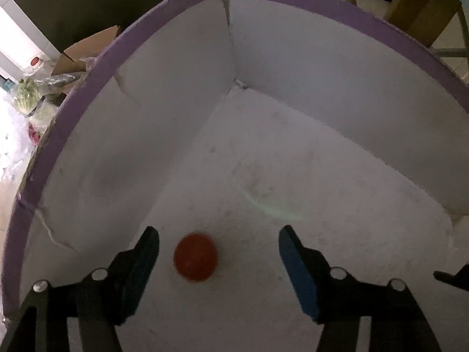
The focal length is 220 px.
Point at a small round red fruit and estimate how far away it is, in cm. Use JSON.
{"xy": [195, 256], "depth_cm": 14.3}
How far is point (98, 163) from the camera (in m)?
0.115
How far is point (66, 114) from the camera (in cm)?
8.3
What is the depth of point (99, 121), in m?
0.103
